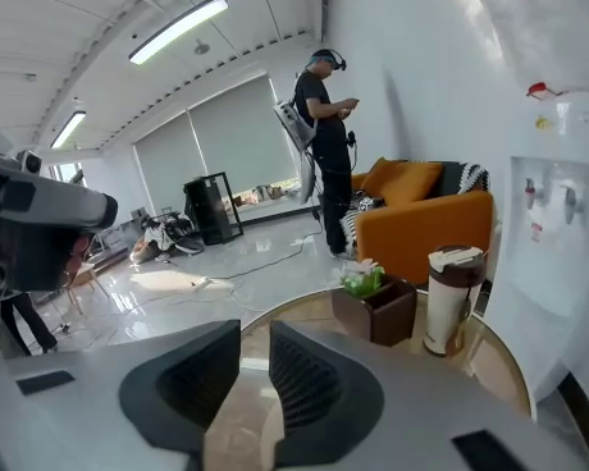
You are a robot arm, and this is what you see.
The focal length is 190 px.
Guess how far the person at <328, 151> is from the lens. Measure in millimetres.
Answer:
1353
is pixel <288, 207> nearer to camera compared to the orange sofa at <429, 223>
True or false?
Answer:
False.
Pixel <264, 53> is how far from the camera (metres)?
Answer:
2.421
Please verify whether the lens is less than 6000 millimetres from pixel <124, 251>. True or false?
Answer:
True.
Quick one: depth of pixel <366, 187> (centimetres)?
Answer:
174.1
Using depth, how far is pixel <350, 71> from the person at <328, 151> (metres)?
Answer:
1.729
